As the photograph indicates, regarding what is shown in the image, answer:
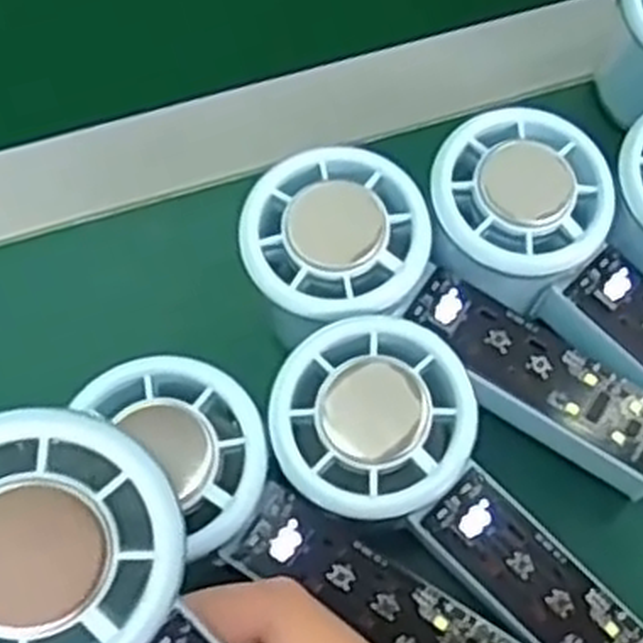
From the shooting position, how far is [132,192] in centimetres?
57.3

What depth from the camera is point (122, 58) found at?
114.1 cm

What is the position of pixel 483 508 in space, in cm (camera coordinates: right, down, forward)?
(4.7, 5.3, 27.1)

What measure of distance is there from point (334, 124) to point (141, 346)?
7.42 inches

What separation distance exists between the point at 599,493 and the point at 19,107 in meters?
0.976

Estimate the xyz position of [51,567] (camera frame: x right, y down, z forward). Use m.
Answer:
(-0.054, 0.050, 0.206)

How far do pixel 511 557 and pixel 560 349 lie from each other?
6.6cm

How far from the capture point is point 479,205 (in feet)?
0.973

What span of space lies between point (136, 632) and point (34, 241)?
412 mm

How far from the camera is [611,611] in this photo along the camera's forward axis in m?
0.267

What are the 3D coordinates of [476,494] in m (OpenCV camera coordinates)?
(0.046, 0.051, 0.279)

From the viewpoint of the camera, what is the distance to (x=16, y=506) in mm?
207

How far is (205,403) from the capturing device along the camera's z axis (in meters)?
0.283

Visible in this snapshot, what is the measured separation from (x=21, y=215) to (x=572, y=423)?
0.390 meters

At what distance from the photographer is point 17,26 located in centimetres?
110.1

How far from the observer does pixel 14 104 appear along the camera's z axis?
3.726ft

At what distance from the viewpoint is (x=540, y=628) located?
26.7 centimetres
